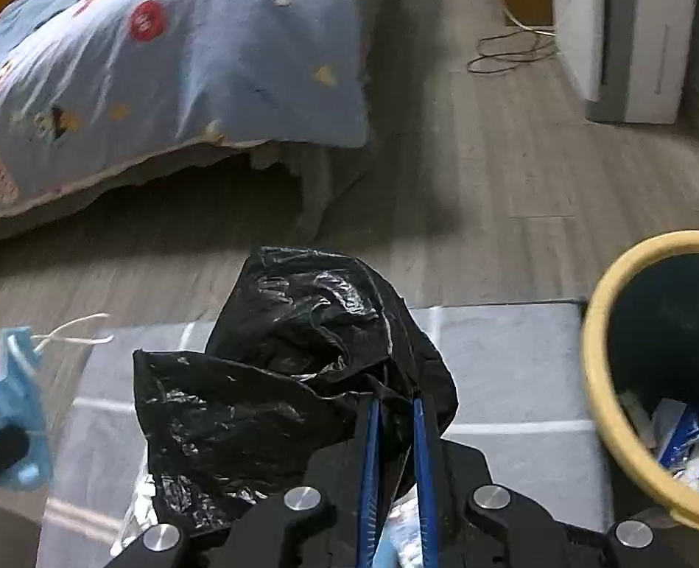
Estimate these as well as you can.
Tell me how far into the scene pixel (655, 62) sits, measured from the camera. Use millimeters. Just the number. 709
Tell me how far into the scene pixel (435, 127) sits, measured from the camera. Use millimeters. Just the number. 964
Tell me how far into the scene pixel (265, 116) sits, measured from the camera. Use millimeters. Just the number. 653
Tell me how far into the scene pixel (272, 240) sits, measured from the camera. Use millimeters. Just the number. 851
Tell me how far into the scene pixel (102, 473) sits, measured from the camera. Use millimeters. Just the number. 363
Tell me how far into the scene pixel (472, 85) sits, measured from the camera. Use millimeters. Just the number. 1064
